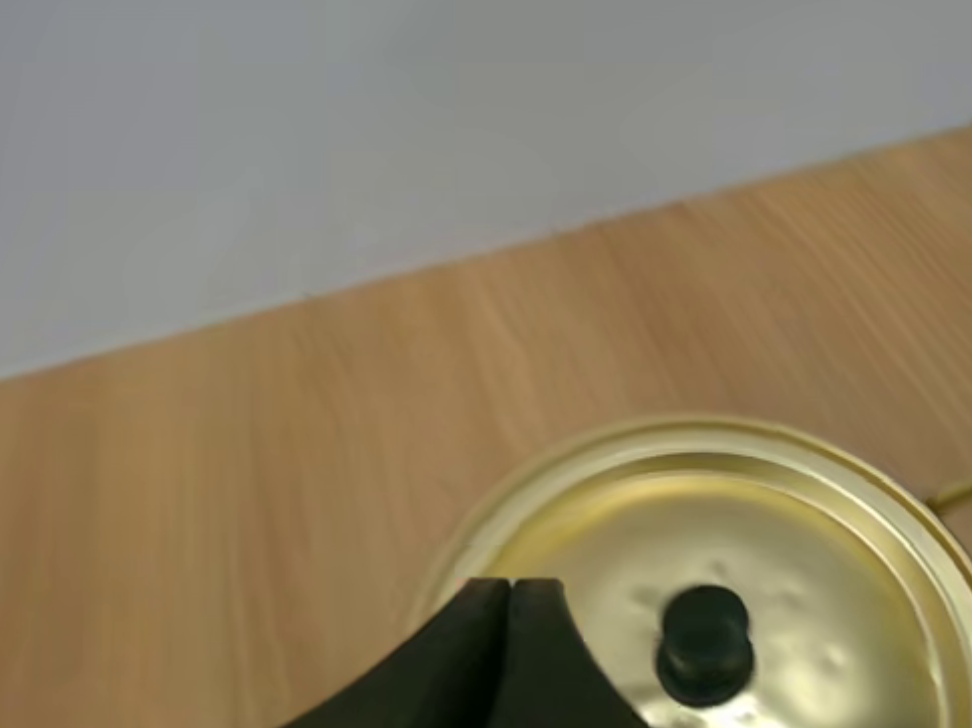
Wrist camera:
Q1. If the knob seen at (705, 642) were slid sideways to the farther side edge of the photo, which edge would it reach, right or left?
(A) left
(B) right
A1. (A) left

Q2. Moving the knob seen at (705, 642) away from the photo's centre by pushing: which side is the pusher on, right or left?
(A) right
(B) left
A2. (B) left

